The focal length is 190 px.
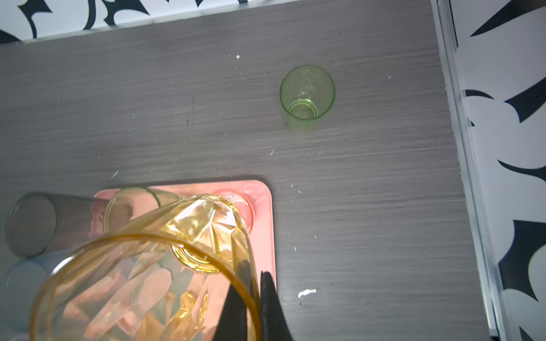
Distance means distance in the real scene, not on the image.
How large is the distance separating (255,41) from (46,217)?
1.487 ft

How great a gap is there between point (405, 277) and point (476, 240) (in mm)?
132

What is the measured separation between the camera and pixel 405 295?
32.1 cm

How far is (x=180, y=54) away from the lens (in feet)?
1.42

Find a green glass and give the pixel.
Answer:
(307, 94)

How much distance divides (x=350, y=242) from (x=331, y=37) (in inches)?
15.13

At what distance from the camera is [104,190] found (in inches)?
15.67

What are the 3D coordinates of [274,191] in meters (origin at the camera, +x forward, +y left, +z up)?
(0.369, -0.025, -0.036)

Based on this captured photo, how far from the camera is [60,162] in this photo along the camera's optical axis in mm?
434

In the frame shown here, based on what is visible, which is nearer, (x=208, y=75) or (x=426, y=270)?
(x=426, y=270)

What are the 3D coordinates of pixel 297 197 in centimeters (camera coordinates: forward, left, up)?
(36.2, -6.8, -4.7)

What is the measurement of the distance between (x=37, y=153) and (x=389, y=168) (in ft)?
2.51

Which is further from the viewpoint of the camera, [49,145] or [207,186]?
[49,145]

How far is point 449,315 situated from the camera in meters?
0.31

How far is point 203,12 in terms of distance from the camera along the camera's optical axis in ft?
1.48

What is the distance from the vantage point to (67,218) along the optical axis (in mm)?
271

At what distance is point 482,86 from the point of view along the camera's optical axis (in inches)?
14.10

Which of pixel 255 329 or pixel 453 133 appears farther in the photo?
pixel 453 133
